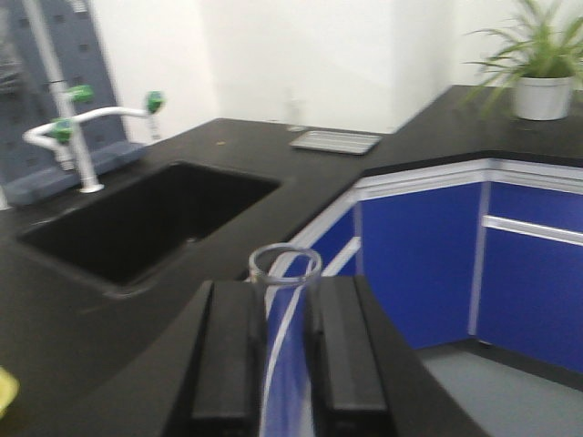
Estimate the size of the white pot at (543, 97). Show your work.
True span: about 12.5 cm
Edges: (543, 78), (543, 119)
Span in pixels = 119 - 78 = 41 px
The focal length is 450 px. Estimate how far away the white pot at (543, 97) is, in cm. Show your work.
Distance = focal length * true span / span in pixels = 450 * 12.5 / 41 = 137.2 cm
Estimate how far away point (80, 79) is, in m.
1.227
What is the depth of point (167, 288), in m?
0.758
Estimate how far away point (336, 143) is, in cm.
132.0
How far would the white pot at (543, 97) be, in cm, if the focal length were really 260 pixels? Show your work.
Distance = focal length * true span / span in pixels = 260 * 12.5 / 41 = 79.3 cm
